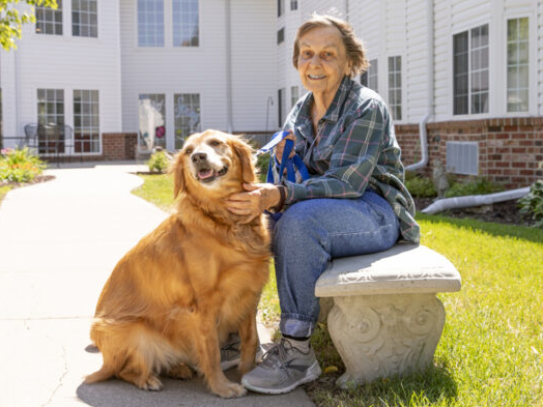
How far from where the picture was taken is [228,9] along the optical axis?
81.1ft

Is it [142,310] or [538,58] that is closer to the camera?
[142,310]

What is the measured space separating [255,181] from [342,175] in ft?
1.40

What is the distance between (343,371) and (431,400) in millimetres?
697

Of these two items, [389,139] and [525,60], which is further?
[525,60]

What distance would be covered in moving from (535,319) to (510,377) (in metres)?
1.12

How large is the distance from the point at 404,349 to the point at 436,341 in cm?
17

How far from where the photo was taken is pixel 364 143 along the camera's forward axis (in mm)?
3425

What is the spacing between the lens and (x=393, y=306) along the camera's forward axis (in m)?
3.19

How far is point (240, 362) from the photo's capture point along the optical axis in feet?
11.5

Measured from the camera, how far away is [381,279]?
3.03 meters

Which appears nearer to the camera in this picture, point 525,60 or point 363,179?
point 363,179

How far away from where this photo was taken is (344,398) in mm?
3092

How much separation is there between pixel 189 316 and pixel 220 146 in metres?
0.79

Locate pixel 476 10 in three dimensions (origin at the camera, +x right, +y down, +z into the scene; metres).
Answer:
(3.39, -3.19, 11.46)

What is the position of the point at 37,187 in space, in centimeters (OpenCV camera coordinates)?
(-456, -30, 1343)

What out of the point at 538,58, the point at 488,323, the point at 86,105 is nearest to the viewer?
the point at 488,323

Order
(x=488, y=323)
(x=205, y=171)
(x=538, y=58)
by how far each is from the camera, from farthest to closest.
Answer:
(x=538, y=58)
(x=488, y=323)
(x=205, y=171)

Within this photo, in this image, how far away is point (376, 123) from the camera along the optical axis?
3459mm

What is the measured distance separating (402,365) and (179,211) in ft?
4.13

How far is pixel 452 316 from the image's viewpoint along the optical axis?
4.23 m

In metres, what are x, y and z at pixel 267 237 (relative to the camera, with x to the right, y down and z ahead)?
(-0.02, 0.16, 3.33)

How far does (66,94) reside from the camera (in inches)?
879
